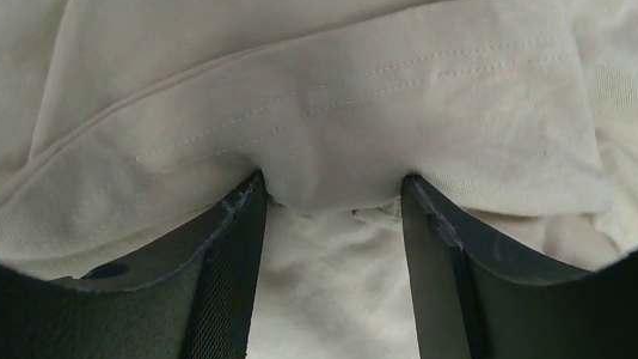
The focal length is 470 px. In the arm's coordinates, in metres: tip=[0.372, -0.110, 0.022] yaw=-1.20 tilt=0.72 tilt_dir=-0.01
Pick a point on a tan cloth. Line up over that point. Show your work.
Tan cloth: pixel (339, 16)
Going straight down, the gripper lands at: (336, 186)
Offset right in the image ≈ 0.002 m
Offset up in the image ≈ 0.053 m
Image right, in the arm's axes = (cos(yaw), sin(yaw)) = (cos(-1.20), sin(-1.20)) = (0.362, -0.932)
Image up, in the arm's axes = (-sin(yaw), cos(yaw)) = (0.932, 0.362)
Move = offset right × image right + offset up × image up = 0.002 × (0.362, -0.932) + 0.053 × (0.932, 0.362) = (0.050, 0.017) m
Goal = tip + move = (0.372, -0.110) + (0.050, 0.017) = (0.422, -0.093) m
Distance to move = √(0.050² + 0.017²) = 0.053 m
Lined up to begin with (within 0.02 m)? 0.053 ≥ 0.02, so no
